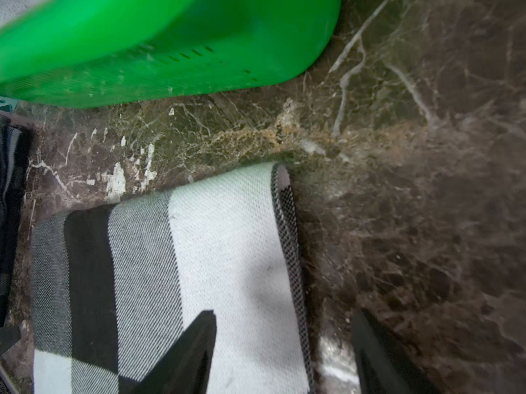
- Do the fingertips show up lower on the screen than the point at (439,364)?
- No
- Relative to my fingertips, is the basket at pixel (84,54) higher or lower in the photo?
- Higher
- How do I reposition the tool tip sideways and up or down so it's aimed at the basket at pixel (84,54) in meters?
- Left 0.055 meters, up 0.094 meters
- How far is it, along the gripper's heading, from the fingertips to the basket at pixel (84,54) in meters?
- 0.008 meters
